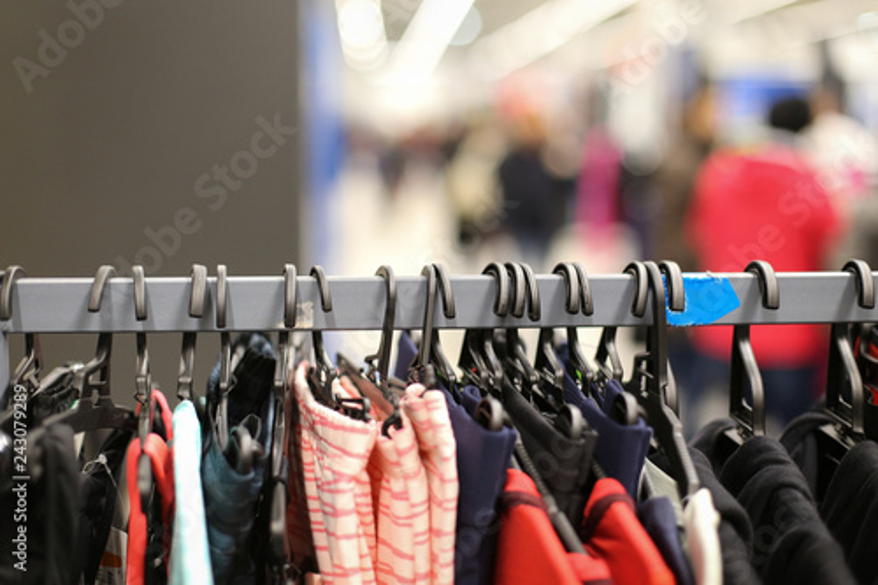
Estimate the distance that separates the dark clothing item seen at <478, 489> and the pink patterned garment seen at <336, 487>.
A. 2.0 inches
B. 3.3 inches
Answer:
B
